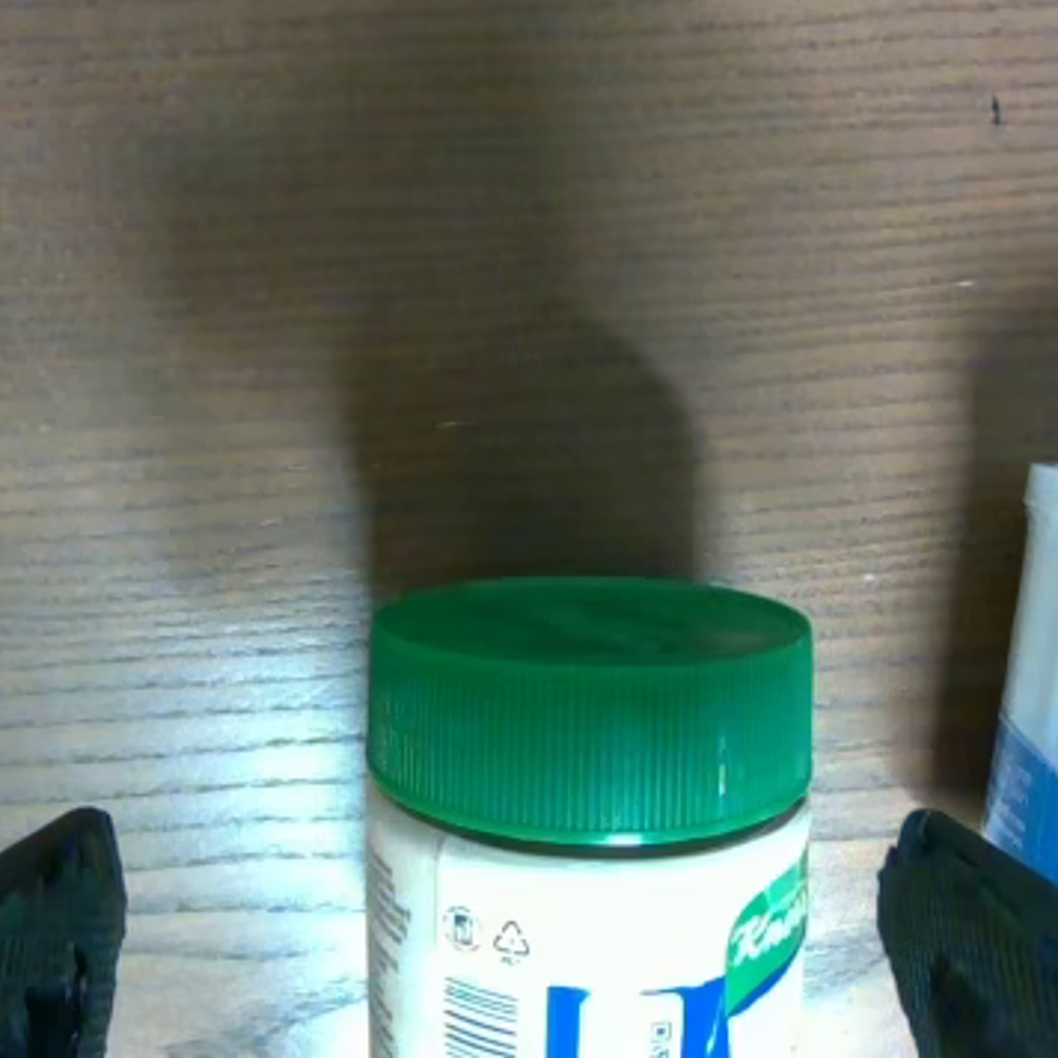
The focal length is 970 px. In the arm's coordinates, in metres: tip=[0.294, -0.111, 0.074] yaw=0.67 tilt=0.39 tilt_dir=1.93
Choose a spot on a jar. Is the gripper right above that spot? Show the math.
Jar: at (592, 702)
Going straight down, the gripper lands at: (475, 775)
Error right in the picture: about 0.014 m
Error up in the picture: about 0.009 m
Picture right, in the arm's axes = (cos(yaw), sin(yaw)) = (cos(0.67), sin(0.67)) = (0.784, 0.621)
Picture up, in the arm's axes = (-sin(yaw), cos(yaw)) = (-0.621, 0.784)
Move = error right * picture right + error up * picture up = 0.014 * (0.784, 0.621) + 0.009 * (-0.621, 0.784) = (0.005, 0.016) m
New position = tip + move = (0.294, -0.111) + (0.005, 0.016) = (0.299, -0.095) m
Distance to move = sqrt(0.005^2 + 0.016^2) = 0.017 m
Lined up (within 0.02 m)? 0.017 < 0.02, so yes
